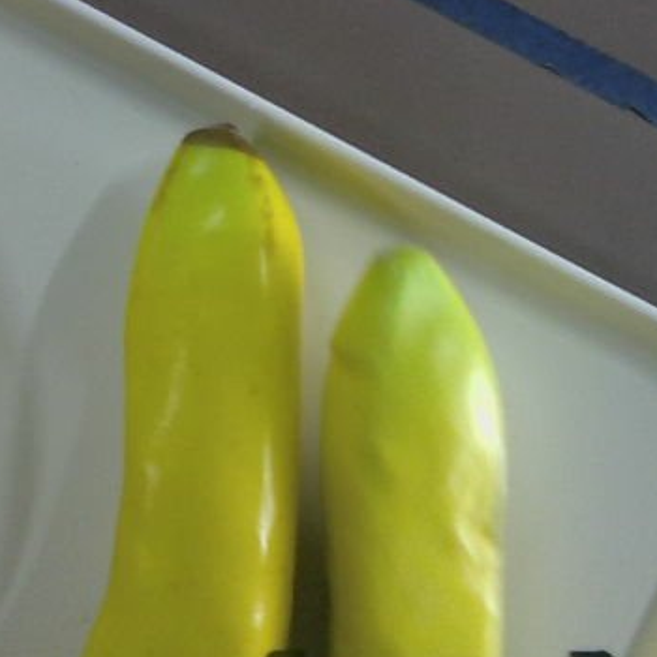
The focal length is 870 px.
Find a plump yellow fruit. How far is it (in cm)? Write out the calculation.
Position in the image: (198, 601)
Endpoints: (127, 396), (298, 419)
Size in the image = √((298 - 127)² + (419 - 396)²) = 173 px
Physical size ≈ 3.3 cm
Depth = focal length × physical size / size in the image = 870 × 3.3 / 173 = 16.6 cm
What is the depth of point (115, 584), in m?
0.166
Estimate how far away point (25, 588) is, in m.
0.193
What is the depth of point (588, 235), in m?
0.206
